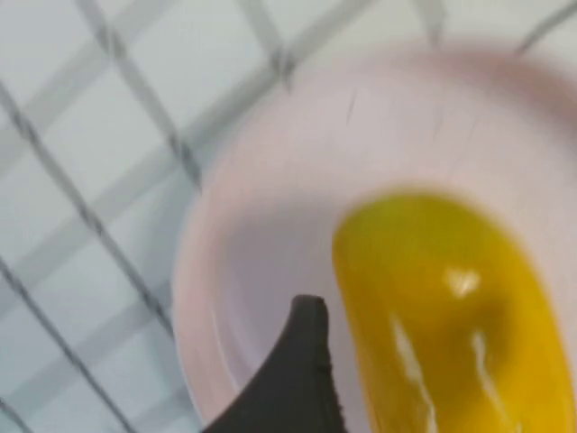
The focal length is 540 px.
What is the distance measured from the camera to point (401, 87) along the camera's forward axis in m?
0.187

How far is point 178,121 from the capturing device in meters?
0.212

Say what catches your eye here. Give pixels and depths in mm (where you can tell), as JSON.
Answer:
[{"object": "fruit", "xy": [451, 316]}, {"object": "pink plate", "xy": [271, 207], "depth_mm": 213}]

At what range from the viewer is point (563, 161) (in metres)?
0.187

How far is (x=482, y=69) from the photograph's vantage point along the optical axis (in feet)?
0.567

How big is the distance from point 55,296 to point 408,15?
18.9cm

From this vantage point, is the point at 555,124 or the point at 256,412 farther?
the point at 555,124

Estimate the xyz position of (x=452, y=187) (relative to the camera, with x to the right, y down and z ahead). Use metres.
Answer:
(0.060, -0.013, 0.198)

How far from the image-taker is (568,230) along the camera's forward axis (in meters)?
0.195

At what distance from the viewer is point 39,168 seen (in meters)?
0.229

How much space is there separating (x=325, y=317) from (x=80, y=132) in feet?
0.524

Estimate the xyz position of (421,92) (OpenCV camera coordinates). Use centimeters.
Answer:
(4.7, -4.5, 18.7)

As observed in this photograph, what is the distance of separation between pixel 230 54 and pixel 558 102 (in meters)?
0.112

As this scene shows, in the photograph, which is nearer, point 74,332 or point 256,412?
point 256,412

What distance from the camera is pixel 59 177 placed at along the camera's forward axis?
0.229 m

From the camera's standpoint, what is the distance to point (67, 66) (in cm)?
21.3

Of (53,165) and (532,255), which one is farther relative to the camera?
(53,165)

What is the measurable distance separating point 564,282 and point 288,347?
0.153 metres
